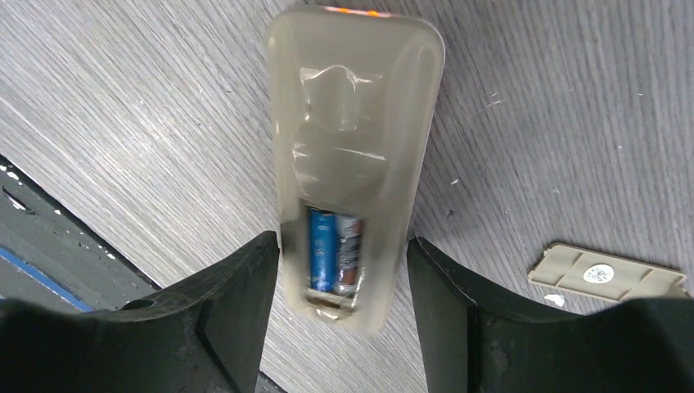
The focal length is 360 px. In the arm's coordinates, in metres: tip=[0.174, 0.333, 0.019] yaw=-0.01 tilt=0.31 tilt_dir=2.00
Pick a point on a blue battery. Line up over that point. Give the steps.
Blue battery: pixel (321, 250)
Spot straight below the gripper: (341, 237)
Gap right in the picture ≈ -0.005 m
Gap up in the picture ≈ 0.007 m (measured parallel to the ground, though from here the point appears below the landing spot)
Picture right, in the arm's axes = (cos(yaw), sin(yaw)) = (cos(-0.01), sin(-0.01)) = (1.000, -0.010)
Picture up, in the arm's axes = (-sin(yaw), cos(yaw)) = (0.010, 1.000)
Move = gap right · picture right + gap up · picture up = -0.005 · (1.000, -0.010) + 0.007 · (0.010, 1.000) = (-0.005, 0.007) m
New position = tip + move = (0.174, 0.333) + (-0.005, 0.007) = (0.169, 0.340) m
Distance to move = √((-0.005)² + 0.007²) = 0.009 m
Lined up to begin with (within 0.02 m)? 0.009 < 0.02, so yes
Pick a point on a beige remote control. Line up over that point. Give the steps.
Beige remote control: pixel (356, 123)
Spot straight below the gripper: (341, 237)
Gap right in the picture ≈ 0.007 m
Gap up in the picture ≈ 0.059 m
Picture right, in the arm's axes = (cos(yaw), sin(yaw)) = (cos(-0.01), sin(-0.01)) = (1.000, -0.010)
Picture up, in the arm's axes = (-sin(yaw), cos(yaw)) = (0.010, 1.000)
Move = gap right · picture right + gap up · picture up = 0.007 · (1.000, -0.010) + 0.059 · (0.010, 1.000) = (0.008, 0.059) m
New position = tip + move = (0.174, 0.333) + (0.008, 0.059) = (0.182, 0.392) m
Distance to move = √(0.008² + 0.059²) = 0.060 m
Lined up to begin with (within 0.02 m)? 0.060 ≥ 0.02, so no
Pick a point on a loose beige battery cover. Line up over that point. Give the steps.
Loose beige battery cover: pixel (606, 274)
Spot straight below the gripper: (341, 237)
Gap right in the picture ≈ 0.111 m
Gap up in the picture ≈ -0.012 m
Picture right, in the arm's axes = (cos(yaw), sin(yaw)) = (cos(-0.01), sin(-0.01)) = (1.000, -0.010)
Picture up, in the arm's axes = (-sin(yaw), cos(yaw)) = (0.010, 1.000)
Move = gap right · picture right + gap up · picture up = 0.111 · (1.000, -0.010) + (-0.012) · (0.010, 1.000) = (0.111, -0.013) m
New position = tip + move = (0.174, 0.333) + (0.111, -0.013) = (0.285, 0.320) m
Distance to move = √(0.111² + (-0.013)²) = 0.112 m
Lined up to begin with (within 0.02 m)? 0.112 ≥ 0.02, so no
